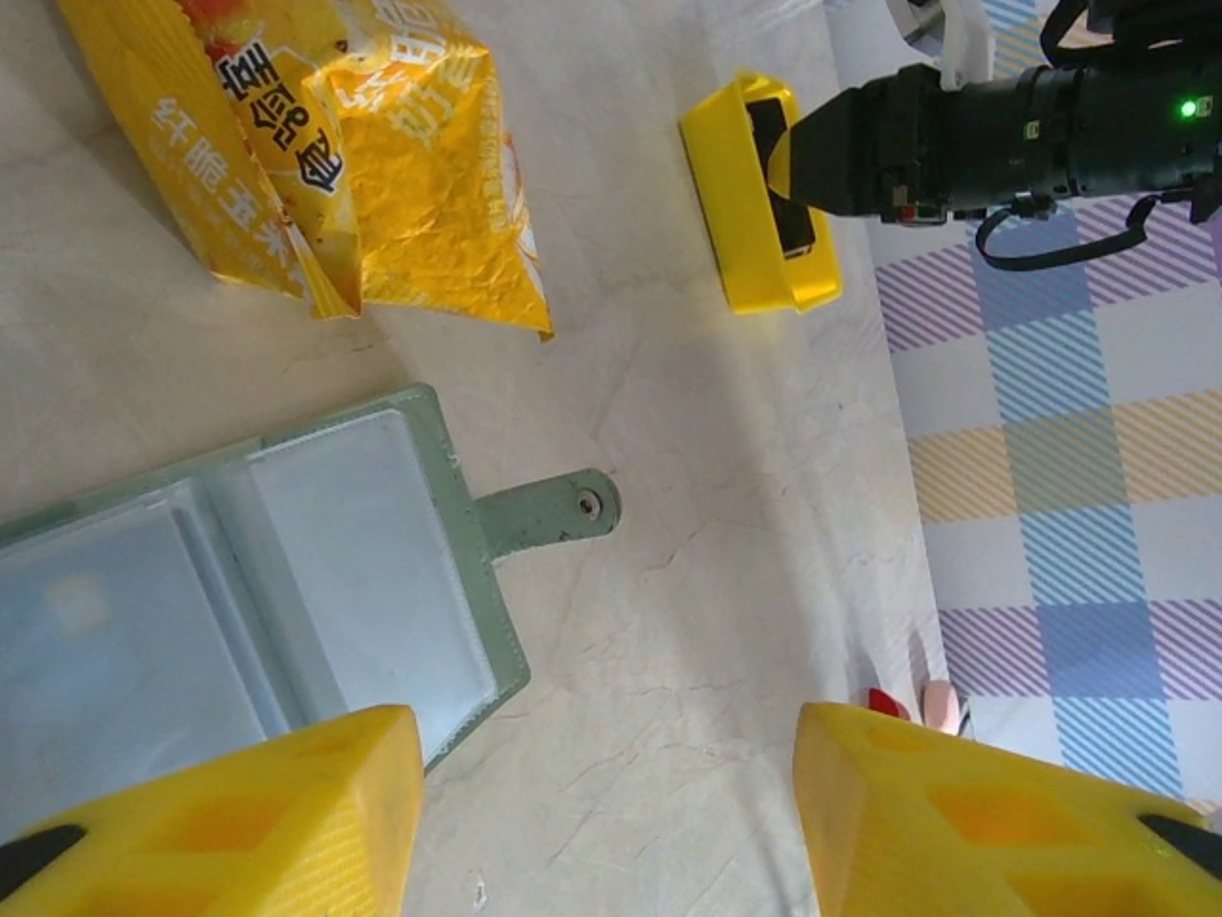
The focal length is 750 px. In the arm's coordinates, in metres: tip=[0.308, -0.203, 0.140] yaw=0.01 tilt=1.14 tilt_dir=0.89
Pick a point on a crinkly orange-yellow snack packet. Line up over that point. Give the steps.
Crinkly orange-yellow snack packet: at (325, 144)
Spot straight below the gripper: (176, 732)
Error right in the image ≈ -0.018 m (measured parallel to the ground, though from here the point appears right of the landing spot)
Error up in the image ≈ 0.107 m
Image right, in the arm's axes = (cos(yaw), sin(yaw)) = (cos(0.01), sin(0.01)) = (1.000, 0.010)
Image up, in the arm's axes = (-sin(yaw), cos(yaw)) = (-0.010, 1.000)
Move = error right * image right + error up * image up = -0.018 * (1.000, 0.010) + 0.107 * (-0.010, 1.000) = (-0.019, 0.107) m
Goal = tip + move = (0.308, -0.203) + (-0.019, 0.107) = (0.289, -0.096) m
Distance to move = sqrt((-0.019)^2 + 0.107^2) = 0.109 m
Lined up before moving (within 0.02 m)? 0.109 >= 0.02, so no
